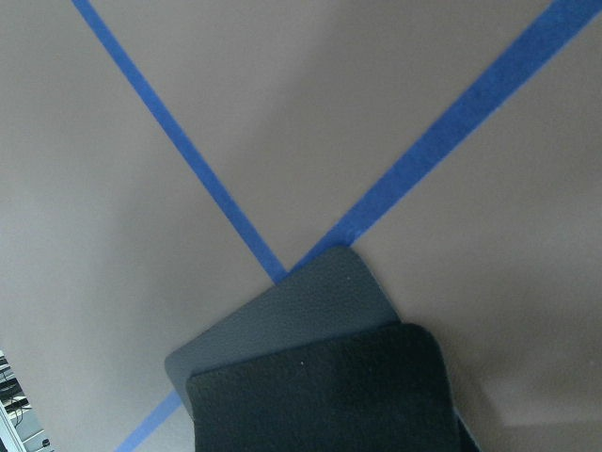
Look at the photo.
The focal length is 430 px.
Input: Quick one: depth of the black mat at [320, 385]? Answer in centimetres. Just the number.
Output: 18.2
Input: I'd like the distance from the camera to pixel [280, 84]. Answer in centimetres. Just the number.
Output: 16.6
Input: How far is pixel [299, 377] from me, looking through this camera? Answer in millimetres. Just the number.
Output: 189
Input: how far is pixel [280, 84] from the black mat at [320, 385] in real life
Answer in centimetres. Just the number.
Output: 12.3
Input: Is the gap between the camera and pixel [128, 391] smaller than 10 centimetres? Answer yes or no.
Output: no
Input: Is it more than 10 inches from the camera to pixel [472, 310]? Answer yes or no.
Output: no
